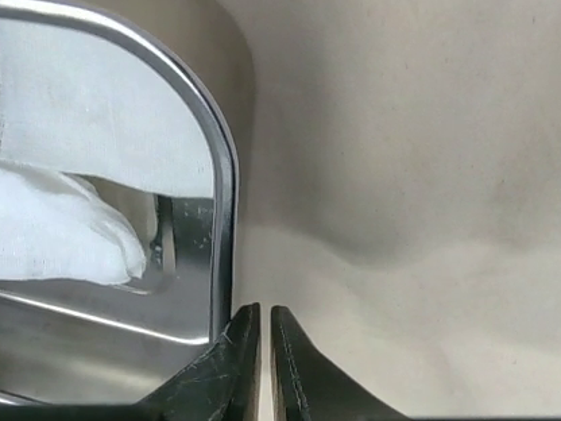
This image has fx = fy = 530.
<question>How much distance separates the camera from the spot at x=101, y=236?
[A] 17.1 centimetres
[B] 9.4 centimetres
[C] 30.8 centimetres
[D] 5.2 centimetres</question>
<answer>A</answer>
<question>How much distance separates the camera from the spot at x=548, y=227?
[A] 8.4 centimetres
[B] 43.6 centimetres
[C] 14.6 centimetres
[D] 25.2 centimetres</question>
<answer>C</answer>
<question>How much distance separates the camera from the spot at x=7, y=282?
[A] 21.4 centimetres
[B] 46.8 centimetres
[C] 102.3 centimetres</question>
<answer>A</answer>
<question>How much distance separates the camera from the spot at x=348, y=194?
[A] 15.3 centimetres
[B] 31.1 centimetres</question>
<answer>A</answer>
